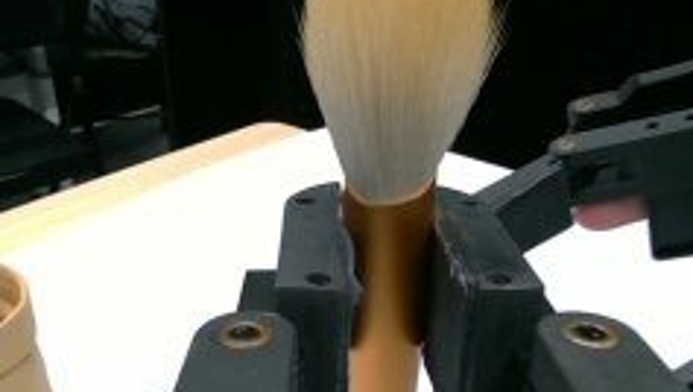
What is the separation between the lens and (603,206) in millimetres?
189

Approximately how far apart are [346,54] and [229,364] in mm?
39

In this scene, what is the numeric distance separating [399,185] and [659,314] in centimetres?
33.8

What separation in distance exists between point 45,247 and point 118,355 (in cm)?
13.2

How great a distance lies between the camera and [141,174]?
1.831 feet

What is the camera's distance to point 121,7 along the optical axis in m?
1.914

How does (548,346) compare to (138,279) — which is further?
(138,279)

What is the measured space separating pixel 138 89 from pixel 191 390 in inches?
99.76

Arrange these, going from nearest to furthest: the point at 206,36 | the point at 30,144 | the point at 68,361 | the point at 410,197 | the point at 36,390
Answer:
the point at 410,197
the point at 36,390
the point at 68,361
the point at 30,144
the point at 206,36

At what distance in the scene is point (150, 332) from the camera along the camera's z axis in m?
0.333

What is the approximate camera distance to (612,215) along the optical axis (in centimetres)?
19.3

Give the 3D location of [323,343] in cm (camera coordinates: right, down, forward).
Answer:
(-0.3, 1.9, 7.9)

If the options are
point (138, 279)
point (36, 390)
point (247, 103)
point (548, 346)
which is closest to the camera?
point (548, 346)

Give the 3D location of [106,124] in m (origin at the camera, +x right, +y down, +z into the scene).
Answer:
(-0.918, -0.272, 2.426)

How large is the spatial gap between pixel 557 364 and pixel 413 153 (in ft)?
0.108

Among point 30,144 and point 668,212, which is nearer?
point 668,212

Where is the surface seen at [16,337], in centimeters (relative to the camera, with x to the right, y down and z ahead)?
(-11.8, 5.0, 21.9)

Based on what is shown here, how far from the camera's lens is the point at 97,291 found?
1.196ft

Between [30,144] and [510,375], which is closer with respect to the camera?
[510,375]

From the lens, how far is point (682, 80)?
19.3 centimetres

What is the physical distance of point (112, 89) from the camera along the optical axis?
2.336 metres

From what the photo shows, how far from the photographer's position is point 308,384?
0.080 meters

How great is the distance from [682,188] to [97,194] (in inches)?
17.68
